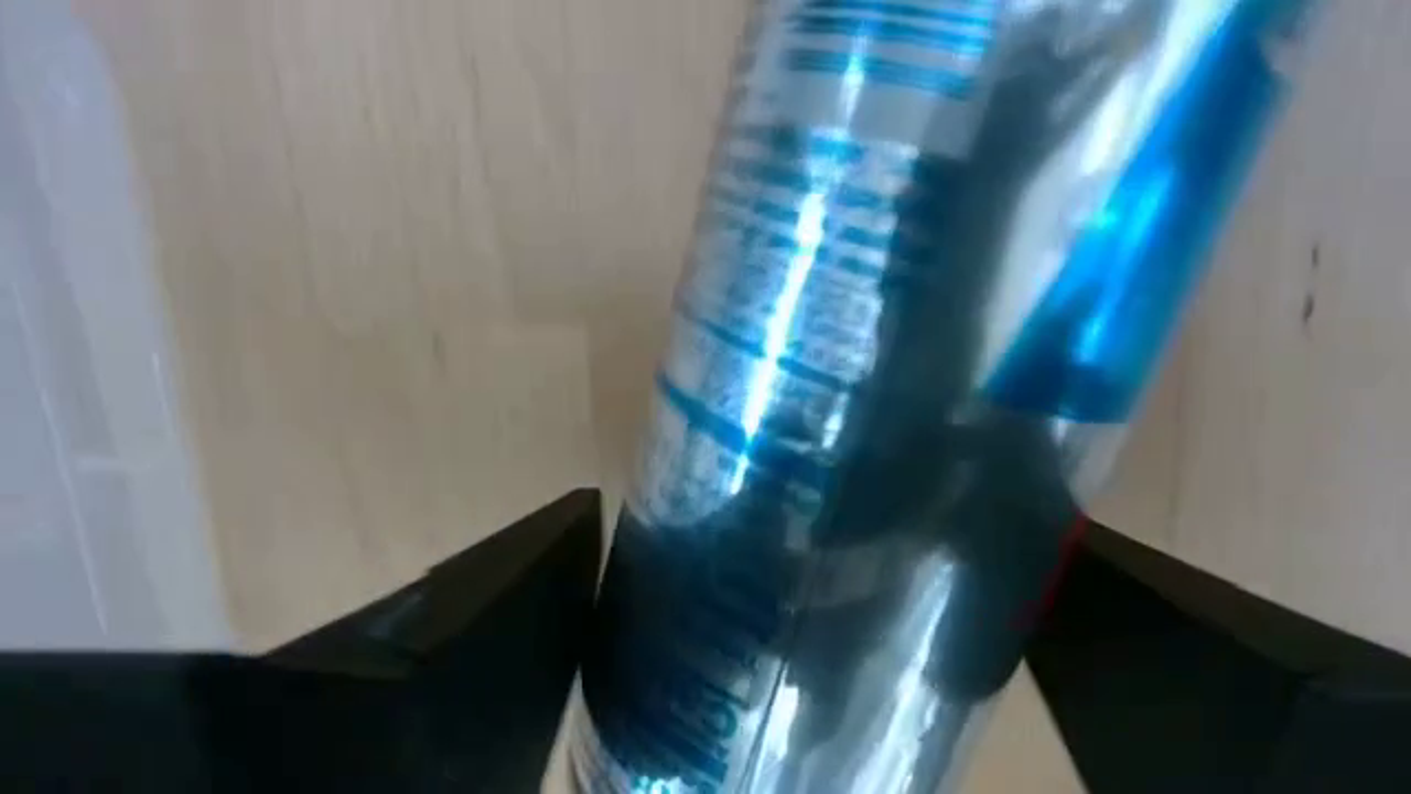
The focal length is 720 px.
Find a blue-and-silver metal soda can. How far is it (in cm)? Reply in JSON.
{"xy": [986, 151], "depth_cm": 6.6}
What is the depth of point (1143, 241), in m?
0.068
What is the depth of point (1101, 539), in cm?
8.5
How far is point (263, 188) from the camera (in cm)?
11.0
